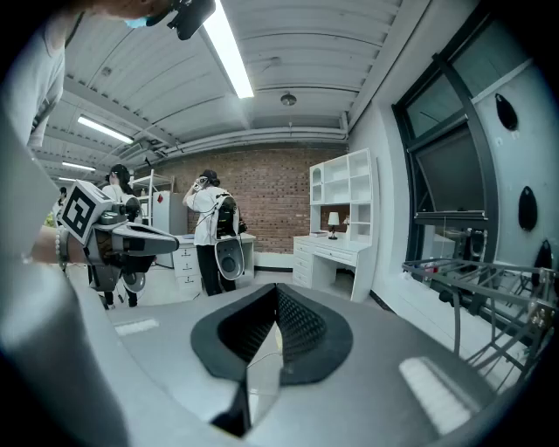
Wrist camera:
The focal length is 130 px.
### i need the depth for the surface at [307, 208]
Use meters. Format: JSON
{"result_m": 2.408}

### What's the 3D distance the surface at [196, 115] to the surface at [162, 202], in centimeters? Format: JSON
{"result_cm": 181.7}

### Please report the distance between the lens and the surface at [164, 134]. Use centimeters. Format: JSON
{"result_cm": 218.0}

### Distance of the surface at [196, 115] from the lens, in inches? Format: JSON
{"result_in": 75.5}

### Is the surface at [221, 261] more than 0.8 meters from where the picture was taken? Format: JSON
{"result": true}

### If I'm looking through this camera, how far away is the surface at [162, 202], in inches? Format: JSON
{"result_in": 86.0}

